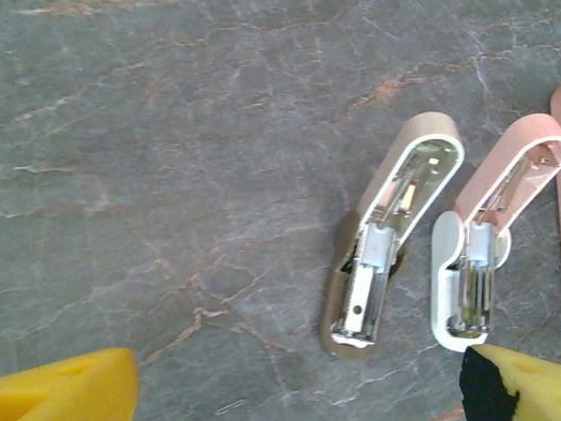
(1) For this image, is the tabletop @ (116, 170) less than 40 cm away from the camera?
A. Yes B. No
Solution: A
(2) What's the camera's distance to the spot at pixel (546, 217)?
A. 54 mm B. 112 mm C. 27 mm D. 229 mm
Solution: D
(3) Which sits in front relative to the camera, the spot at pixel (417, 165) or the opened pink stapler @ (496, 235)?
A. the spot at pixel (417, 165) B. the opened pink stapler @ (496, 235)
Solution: A
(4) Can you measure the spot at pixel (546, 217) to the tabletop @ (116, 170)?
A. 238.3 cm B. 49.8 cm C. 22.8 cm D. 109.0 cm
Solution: C
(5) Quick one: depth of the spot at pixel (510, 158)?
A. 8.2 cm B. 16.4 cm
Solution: B
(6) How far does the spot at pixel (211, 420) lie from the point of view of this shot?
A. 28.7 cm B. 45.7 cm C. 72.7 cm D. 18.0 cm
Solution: D
